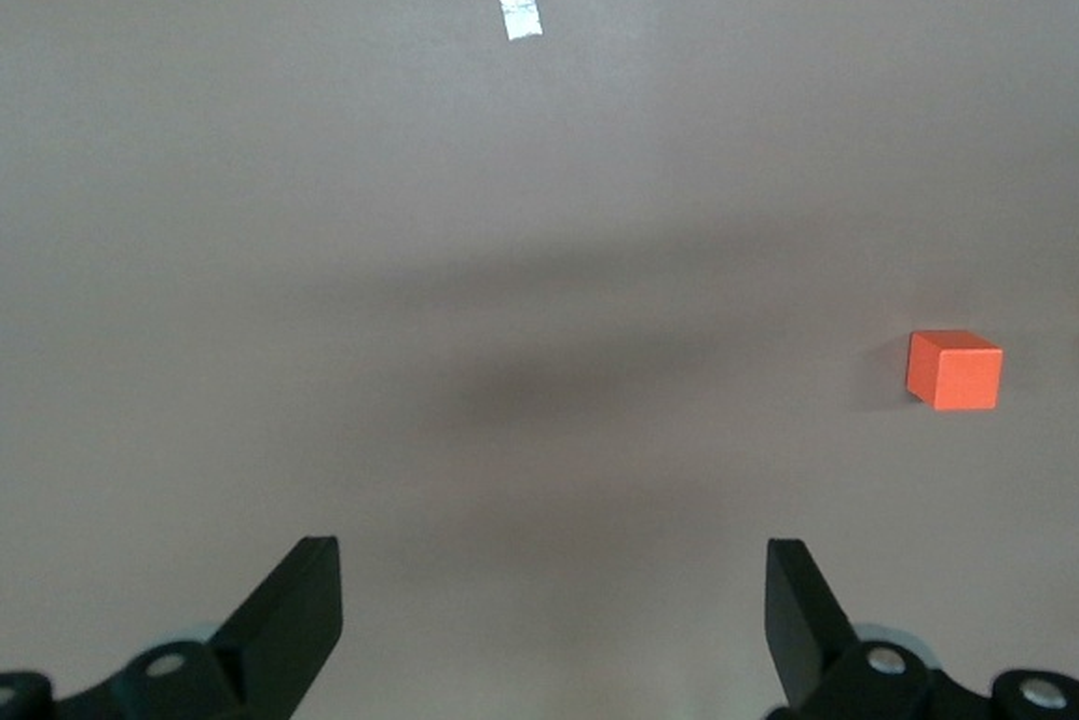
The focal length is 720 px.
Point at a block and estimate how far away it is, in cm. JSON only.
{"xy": [955, 366], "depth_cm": 54.3}
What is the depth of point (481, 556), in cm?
60.2
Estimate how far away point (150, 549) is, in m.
0.58
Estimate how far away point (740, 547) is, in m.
0.62
